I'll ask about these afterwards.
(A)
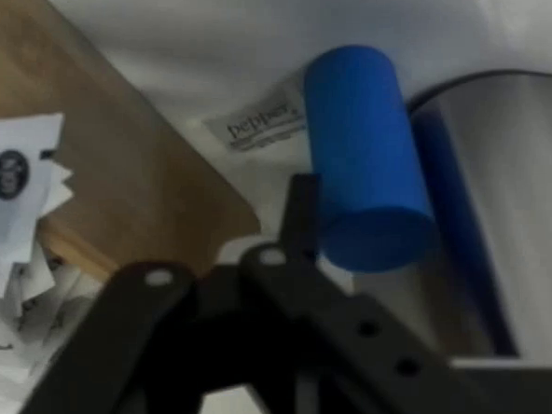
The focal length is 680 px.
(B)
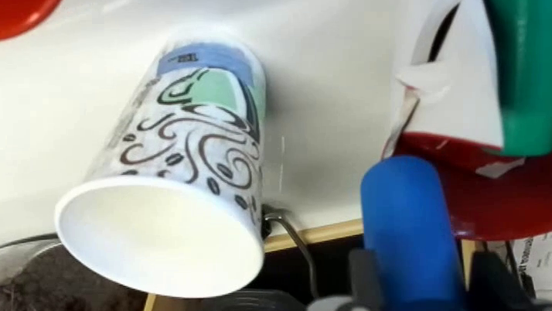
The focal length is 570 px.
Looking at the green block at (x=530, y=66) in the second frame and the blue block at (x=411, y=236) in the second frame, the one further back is the green block.
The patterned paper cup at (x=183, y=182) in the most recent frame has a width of 2.8 inches.
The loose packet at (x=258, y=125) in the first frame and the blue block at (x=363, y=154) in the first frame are 2.4 inches apart.
